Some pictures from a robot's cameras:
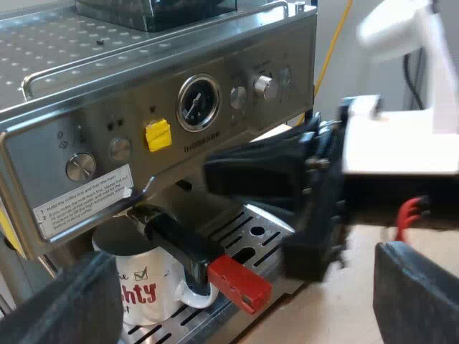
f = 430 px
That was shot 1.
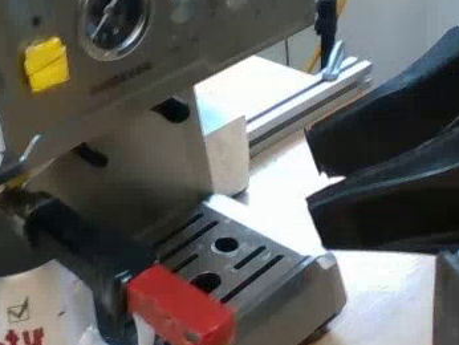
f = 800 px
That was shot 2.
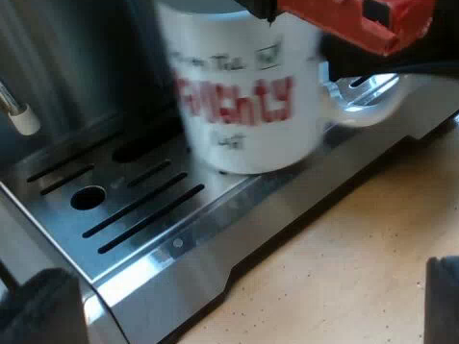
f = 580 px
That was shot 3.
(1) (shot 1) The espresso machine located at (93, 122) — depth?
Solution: 281 mm.
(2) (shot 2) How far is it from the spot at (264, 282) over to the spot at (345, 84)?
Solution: 376 mm.
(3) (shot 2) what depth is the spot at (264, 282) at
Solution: 550 mm.
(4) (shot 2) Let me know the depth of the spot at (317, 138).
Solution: 342 mm.
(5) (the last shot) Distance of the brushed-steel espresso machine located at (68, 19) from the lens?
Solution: 332 mm.
